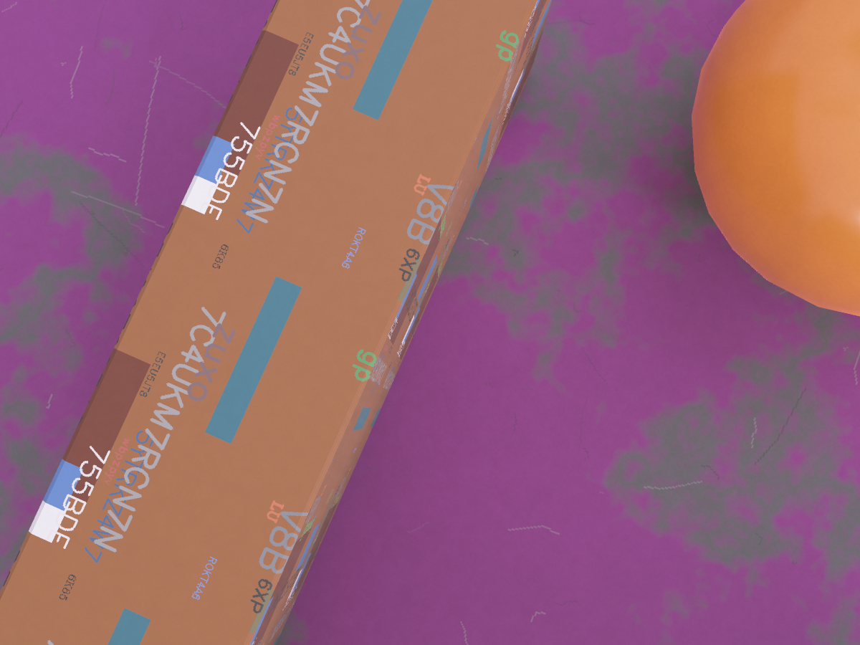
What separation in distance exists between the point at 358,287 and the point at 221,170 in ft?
0.095

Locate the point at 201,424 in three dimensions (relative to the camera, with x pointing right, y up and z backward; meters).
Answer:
(-0.036, -0.016, -0.172)

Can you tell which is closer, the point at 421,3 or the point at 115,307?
the point at 421,3

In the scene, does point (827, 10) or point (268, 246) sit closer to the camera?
point (268, 246)

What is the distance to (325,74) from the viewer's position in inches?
6.95

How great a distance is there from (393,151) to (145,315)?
47mm

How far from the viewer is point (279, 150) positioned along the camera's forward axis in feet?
0.576

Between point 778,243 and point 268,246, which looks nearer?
point 268,246

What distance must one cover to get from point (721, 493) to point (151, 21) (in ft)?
0.587

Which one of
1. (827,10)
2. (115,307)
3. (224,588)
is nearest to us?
(224,588)

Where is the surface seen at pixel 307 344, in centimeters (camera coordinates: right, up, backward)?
(-1.9, -0.3, -17.3)

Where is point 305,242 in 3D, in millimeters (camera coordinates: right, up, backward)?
(-20, 13, -174)

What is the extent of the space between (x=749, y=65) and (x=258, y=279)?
105 mm

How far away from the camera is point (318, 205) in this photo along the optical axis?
0.175 metres

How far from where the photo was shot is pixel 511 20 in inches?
6.98

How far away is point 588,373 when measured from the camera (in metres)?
0.261

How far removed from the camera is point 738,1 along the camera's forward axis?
26.9 cm

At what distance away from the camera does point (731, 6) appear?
268 millimetres

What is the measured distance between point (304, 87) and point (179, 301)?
40 millimetres

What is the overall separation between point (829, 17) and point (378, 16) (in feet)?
0.279

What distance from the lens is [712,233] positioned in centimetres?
26.4

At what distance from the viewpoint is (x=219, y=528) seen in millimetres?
170

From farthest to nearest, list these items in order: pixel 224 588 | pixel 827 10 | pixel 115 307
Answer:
pixel 115 307 > pixel 827 10 > pixel 224 588
